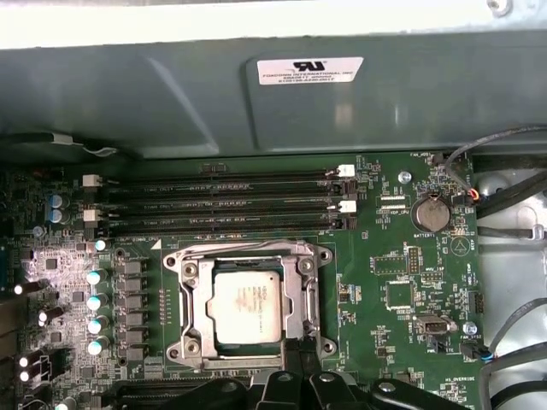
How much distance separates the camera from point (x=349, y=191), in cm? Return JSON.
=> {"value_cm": 19.3}
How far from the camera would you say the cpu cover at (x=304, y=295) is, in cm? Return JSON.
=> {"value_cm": 20.0}
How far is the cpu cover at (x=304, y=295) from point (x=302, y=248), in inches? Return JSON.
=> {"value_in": 1.1}
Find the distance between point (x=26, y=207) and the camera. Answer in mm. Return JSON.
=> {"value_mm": 209}
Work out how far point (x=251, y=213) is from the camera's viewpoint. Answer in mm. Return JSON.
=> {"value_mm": 207}
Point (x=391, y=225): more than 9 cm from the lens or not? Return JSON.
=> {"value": true}
